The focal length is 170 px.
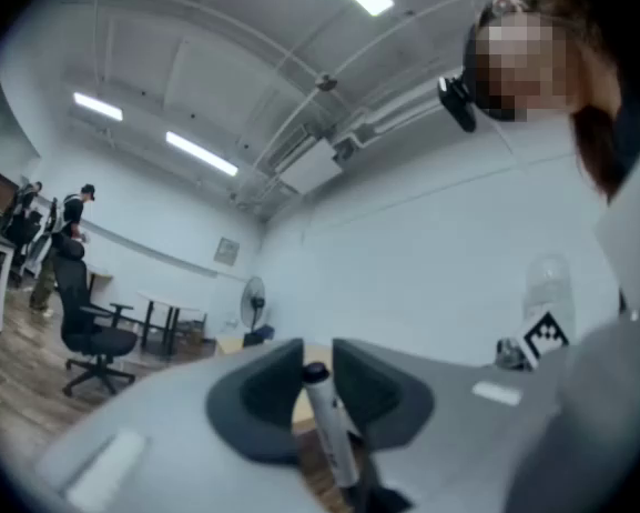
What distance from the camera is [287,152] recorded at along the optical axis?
1940 millimetres

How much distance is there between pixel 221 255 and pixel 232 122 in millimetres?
2509

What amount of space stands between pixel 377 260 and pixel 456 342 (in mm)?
899

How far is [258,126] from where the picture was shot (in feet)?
6.767

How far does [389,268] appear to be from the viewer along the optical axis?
4.462 ft

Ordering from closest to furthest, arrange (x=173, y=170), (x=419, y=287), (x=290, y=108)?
(x=419, y=287) → (x=290, y=108) → (x=173, y=170)

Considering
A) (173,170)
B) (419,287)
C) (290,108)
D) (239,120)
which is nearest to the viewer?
(419,287)

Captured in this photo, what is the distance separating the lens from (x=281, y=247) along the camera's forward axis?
2.957m

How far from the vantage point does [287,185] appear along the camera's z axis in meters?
2.968

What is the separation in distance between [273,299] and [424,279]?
83.15 inches

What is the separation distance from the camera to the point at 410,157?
5.171 ft

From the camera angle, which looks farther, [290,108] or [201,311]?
[201,311]

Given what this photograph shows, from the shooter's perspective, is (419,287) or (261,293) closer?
(419,287)

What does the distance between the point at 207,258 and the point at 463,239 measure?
153.12 inches

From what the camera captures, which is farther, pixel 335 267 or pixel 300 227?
pixel 300 227

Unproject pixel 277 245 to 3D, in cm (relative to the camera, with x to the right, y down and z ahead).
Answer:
(-79.3, -19.9, 308.3)

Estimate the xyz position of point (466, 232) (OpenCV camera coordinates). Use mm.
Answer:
(1060, -174, 986)

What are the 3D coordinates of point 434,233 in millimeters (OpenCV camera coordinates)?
(900, -180, 1170)

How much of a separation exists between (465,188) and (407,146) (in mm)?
968

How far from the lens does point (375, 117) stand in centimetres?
126.6

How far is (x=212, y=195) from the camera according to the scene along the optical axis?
3194 mm

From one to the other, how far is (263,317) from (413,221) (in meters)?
2.473

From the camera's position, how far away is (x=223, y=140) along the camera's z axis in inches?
86.16
